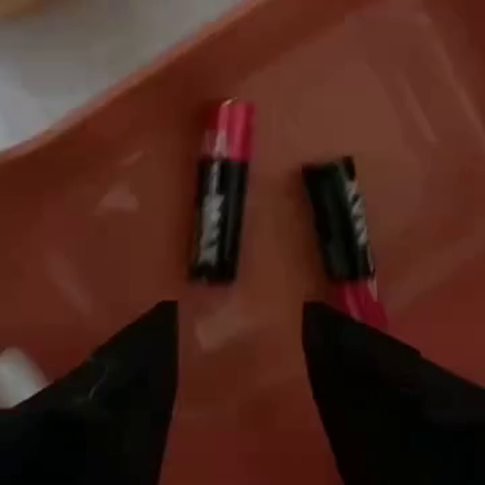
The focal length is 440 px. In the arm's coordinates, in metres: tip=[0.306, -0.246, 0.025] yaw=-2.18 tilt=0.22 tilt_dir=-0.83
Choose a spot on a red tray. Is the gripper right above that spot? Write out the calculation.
Red tray: at (464, 162)
Spot straight below the gripper: (228, 295)
Offset right in the picture ≈ 0.070 m
Offset up in the picture ≈ 0.041 m
Picture right, in the arm's axes = (cos(yaw), sin(yaw)) = (cos(-2.18), sin(-2.18)) = (-0.572, -0.820)
Picture up, in the arm's axes = (-sin(yaw), cos(yaw)) = (0.820, -0.572)
Move = offset right · picture right + offset up · picture up = 0.070 · (-0.572, -0.820) + 0.041 · (0.820, -0.572) = (-0.006, -0.081) m
New position = tip + move = (0.306, -0.246) + (-0.006, -0.081) = (0.300, -0.327) m
Distance to move = √((-0.006)² + (-0.081)²) = 0.081 m
Lined up (within 0.02 m)? 0.081 ≥ 0.02, so no
